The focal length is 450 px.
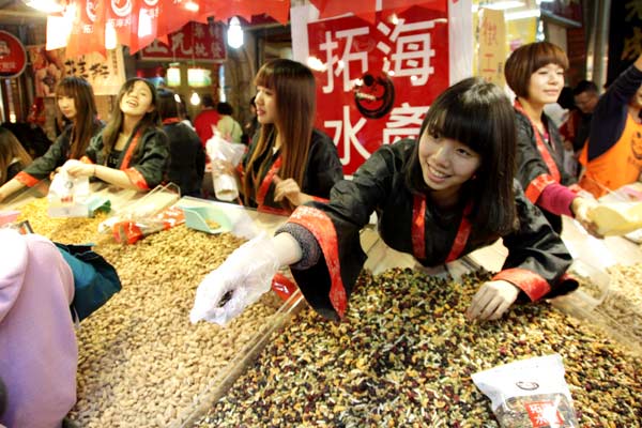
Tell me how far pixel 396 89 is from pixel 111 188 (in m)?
1.61

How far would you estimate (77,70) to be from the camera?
3664 millimetres

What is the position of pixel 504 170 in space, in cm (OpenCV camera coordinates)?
(44, -10, 109)

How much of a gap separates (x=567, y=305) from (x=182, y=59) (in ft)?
14.7

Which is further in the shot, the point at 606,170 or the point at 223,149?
the point at 606,170

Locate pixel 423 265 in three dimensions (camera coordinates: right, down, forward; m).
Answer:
(0.32, 0.16, 1.41)

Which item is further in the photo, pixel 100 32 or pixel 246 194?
pixel 100 32

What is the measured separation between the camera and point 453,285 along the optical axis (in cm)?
133

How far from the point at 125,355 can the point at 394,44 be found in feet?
5.23

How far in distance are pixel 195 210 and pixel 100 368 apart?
2.63ft

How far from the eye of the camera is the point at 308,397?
104cm

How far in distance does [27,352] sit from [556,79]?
1.92 metres

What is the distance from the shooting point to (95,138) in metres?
2.57

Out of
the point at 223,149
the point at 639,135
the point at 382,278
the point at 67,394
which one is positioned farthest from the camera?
the point at 639,135

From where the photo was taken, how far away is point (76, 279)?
1.19 meters

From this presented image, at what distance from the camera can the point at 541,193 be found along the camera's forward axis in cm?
166

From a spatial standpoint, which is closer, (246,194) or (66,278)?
(66,278)

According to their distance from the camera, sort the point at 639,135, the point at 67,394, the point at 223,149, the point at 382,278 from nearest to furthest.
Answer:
the point at 67,394, the point at 382,278, the point at 223,149, the point at 639,135

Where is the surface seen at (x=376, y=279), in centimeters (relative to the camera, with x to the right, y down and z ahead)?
(17, 20, 138)

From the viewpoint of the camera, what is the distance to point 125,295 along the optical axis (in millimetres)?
1515

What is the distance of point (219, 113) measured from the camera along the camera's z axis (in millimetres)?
4938

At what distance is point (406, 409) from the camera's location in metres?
0.98

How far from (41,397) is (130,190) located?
1586mm
